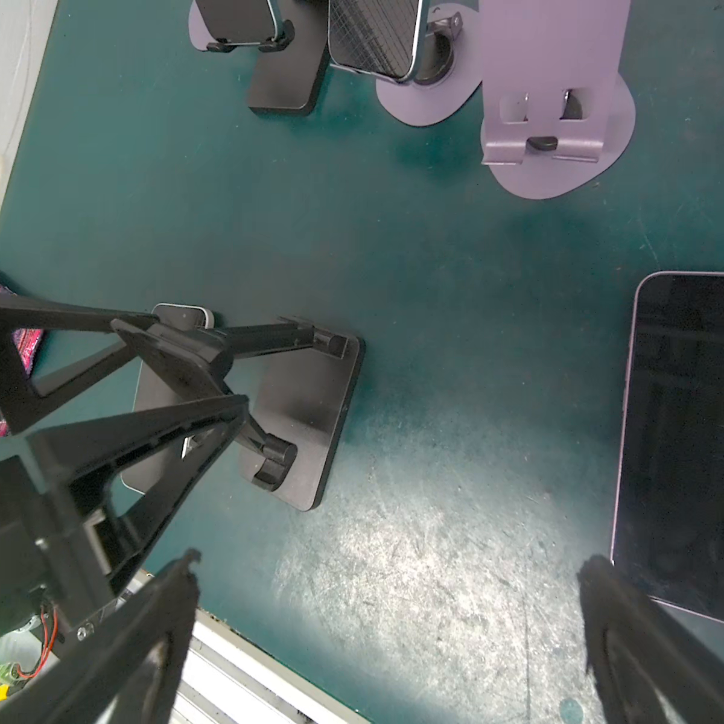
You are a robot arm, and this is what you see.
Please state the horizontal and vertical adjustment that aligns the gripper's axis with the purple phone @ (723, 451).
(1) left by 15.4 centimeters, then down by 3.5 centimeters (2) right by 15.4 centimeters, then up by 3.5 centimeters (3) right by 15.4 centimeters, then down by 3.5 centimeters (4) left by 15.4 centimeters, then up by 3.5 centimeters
3
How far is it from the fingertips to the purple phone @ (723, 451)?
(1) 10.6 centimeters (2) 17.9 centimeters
2
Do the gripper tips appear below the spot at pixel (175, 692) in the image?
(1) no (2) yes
1
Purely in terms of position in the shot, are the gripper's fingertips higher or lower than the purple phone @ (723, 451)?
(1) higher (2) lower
2
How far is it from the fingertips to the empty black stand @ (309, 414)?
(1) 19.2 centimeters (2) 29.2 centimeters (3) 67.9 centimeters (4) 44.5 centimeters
1
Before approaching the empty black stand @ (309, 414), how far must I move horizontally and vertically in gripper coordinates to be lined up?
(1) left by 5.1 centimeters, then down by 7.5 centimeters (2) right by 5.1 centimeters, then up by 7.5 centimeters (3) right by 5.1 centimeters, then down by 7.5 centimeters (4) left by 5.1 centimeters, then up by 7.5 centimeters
1
